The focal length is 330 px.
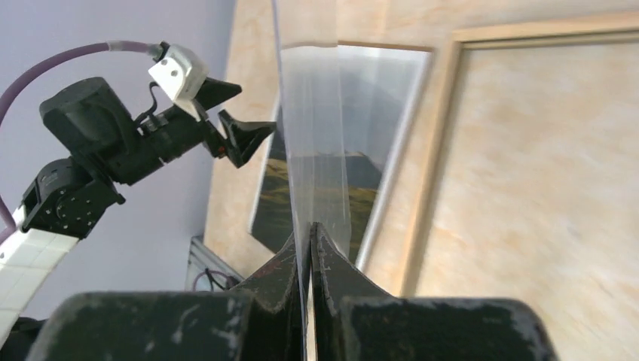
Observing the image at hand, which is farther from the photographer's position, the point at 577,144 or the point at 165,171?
the point at 165,171

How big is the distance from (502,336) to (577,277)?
1.229ft

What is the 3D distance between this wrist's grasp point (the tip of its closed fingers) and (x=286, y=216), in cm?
47.1

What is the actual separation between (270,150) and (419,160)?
1.046 ft

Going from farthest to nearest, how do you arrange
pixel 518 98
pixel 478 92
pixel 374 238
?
1. pixel 374 238
2. pixel 478 92
3. pixel 518 98

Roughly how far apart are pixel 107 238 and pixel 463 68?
0.801m

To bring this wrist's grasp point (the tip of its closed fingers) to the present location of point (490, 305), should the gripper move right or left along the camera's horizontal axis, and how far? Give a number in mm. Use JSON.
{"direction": "right", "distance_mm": 21}

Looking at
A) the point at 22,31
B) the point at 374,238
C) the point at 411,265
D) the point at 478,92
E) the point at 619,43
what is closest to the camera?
the point at 619,43

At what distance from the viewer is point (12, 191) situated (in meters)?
0.610

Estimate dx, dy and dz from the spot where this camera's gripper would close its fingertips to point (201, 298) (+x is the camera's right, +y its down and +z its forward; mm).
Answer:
(-8, -9, -116)

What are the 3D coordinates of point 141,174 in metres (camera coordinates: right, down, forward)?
(-0.210, -0.010, 0.381)

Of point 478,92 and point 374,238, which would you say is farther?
point 374,238

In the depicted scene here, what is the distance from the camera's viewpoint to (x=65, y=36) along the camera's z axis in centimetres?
60.6

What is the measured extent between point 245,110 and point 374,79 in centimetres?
34.5

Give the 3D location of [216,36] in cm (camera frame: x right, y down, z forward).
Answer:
(-25.5, -36.2, 80.0)

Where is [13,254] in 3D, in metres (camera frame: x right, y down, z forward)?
(-0.321, 0.075, 0.338)

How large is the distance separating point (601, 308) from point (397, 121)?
29.7cm

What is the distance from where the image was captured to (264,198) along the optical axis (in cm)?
66.2

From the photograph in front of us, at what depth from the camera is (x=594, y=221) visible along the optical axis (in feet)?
1.002

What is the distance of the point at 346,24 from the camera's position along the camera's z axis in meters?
0.522

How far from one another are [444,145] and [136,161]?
369 millimetres

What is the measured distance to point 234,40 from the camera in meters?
0.758

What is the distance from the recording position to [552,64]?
0.329 metres

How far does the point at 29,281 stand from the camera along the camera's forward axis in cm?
35.9

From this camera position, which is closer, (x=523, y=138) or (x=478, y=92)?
(x=523, y=138)

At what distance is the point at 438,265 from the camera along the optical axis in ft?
1.348

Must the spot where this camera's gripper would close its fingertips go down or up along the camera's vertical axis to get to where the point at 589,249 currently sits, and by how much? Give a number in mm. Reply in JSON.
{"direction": "down", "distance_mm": 43}
